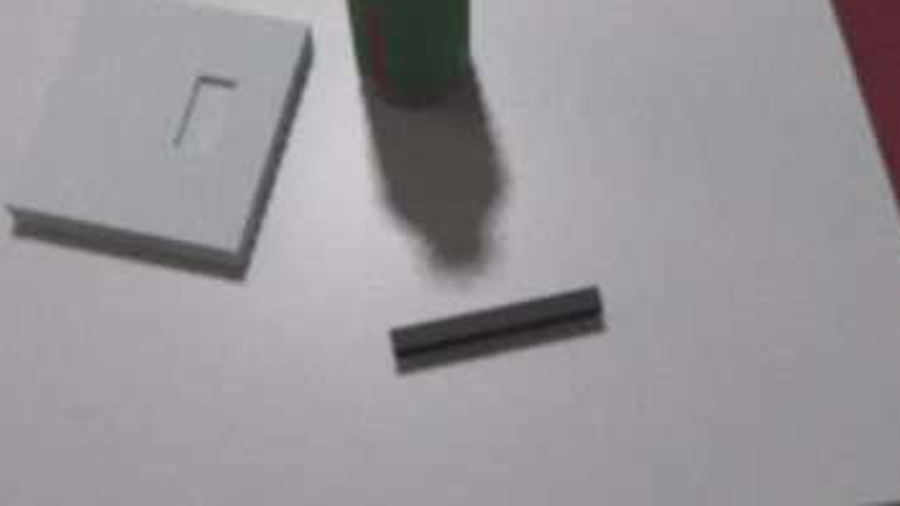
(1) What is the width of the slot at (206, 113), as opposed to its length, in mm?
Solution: 19 mm
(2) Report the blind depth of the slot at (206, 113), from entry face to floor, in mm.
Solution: 4 mm
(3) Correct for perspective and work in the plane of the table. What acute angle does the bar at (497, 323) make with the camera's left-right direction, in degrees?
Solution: 13 degrees
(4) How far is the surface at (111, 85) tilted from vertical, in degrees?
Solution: 90 degrees
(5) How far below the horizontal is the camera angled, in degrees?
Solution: 65 degrees
